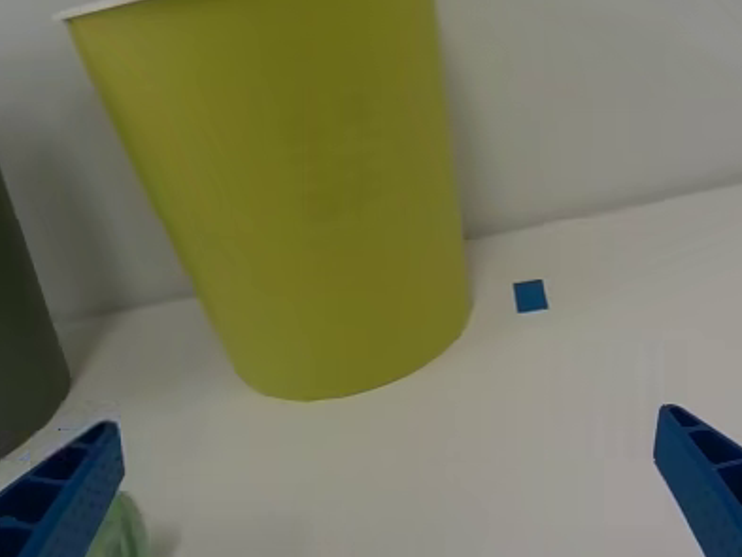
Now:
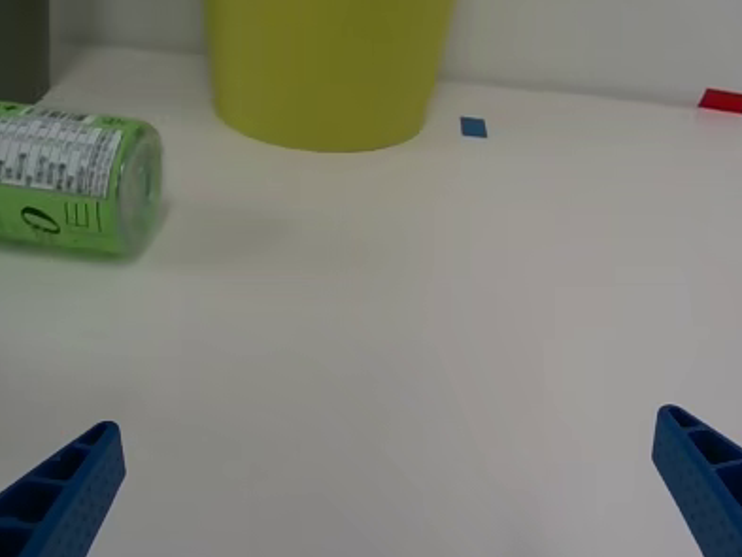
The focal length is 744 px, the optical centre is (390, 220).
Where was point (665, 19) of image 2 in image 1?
[724, 86]
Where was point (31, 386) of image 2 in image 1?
out of view
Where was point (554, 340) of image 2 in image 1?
out of view
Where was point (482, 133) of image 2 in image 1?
[540, 301]
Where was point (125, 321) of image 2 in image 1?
out of view
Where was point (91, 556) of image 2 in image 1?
out of view
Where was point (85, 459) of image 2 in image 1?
on the gripper
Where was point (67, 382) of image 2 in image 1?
out of view
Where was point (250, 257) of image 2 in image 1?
out of view
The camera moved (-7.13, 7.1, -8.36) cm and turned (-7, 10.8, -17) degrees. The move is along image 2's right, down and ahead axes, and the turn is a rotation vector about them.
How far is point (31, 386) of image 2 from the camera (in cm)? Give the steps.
Same point in image 1: out of view, so can't triangulate
Depth ≈ 27.5 cm
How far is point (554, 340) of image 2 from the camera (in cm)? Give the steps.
Same point in image 1: out of view, so can't triangulate
Depth ≈ 33.8 cm
